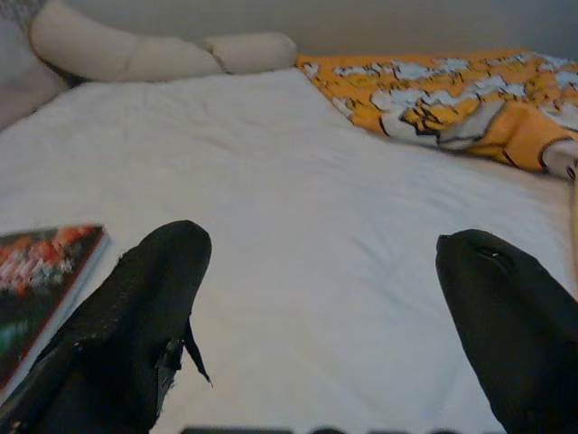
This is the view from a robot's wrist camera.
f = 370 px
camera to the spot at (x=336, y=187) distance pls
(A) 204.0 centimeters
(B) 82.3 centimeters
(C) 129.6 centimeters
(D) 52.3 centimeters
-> D
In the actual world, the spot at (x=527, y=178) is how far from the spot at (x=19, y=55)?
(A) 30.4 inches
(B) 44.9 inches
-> B
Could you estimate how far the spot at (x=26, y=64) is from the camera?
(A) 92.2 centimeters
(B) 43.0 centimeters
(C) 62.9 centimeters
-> A
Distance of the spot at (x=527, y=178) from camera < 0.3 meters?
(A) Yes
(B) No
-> B
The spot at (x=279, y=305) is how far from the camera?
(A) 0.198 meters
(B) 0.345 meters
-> B
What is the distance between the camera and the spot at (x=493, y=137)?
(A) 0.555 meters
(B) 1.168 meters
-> A
